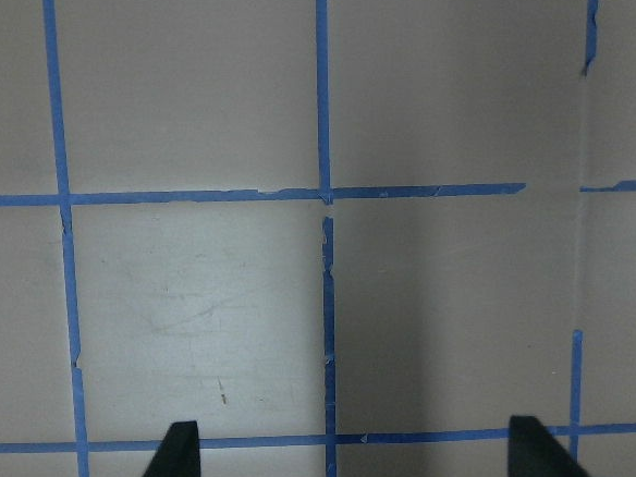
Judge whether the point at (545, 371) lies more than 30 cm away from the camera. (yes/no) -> yes
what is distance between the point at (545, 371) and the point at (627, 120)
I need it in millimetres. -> Estimated: 250 mm.
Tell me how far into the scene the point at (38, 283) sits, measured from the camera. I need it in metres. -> I'd estimate 0.469 m.
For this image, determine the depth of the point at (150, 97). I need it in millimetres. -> Close to 457 mm.
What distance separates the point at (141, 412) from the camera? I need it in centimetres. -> Estimated at 48.4 cm.
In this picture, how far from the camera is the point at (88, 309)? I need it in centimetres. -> 47.3 cm, roughly.
